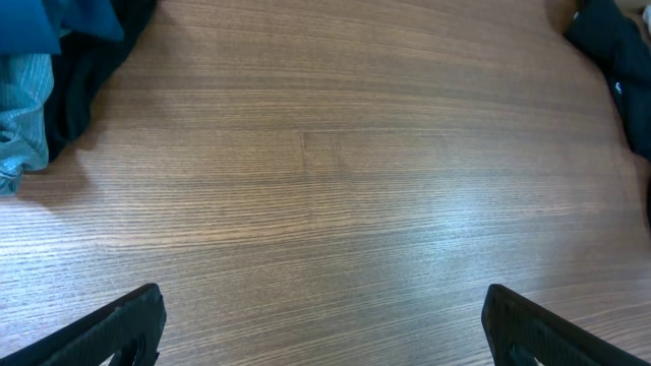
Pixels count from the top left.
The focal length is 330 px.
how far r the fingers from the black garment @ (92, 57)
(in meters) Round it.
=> 0.26 meters
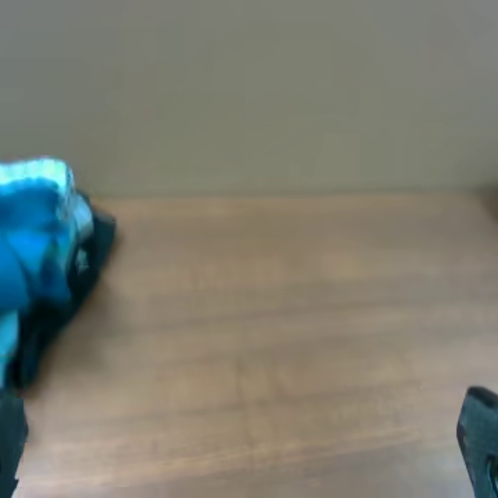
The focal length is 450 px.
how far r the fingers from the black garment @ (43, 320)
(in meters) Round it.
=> 0.35 meters
